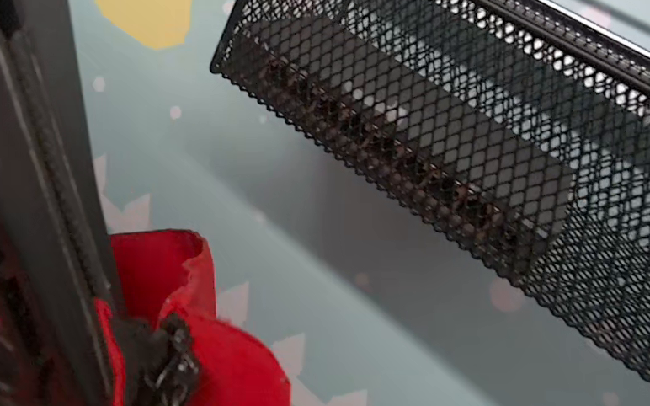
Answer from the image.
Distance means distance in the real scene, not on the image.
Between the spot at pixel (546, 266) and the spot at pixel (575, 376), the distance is 21.2 cm.
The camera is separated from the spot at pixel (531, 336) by 44.3 cm.
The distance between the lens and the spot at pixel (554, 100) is 24.0 cm.
